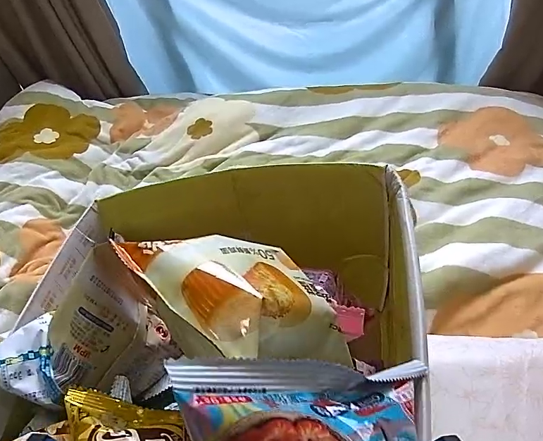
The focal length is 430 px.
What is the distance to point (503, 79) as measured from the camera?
1.14m

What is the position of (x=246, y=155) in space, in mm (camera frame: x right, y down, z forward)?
(-54, -150, 982)

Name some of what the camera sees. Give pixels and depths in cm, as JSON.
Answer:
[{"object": "cardboard box", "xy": [413, 289], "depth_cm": 21.6}]

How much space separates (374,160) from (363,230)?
0.58 meters

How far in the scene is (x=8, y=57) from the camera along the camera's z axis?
1260mm

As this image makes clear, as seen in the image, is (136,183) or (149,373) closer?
(149,373)

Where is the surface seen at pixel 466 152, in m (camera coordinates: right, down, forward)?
(0.418, -0.164, 0.868)

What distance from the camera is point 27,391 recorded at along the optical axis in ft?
0.67

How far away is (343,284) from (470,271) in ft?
1.10

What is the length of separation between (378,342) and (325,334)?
0.457ft

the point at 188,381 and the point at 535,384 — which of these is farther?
the point at 535,384

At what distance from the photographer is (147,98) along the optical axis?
52.83 inches

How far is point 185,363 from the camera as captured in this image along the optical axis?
0.12 meters

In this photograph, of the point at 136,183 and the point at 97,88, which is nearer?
the point at 136,183

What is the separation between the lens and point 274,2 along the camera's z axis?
4.259 ft

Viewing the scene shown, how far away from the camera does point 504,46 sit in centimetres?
105.2

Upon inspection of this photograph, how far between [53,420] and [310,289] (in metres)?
0.17

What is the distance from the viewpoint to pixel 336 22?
4.291ft
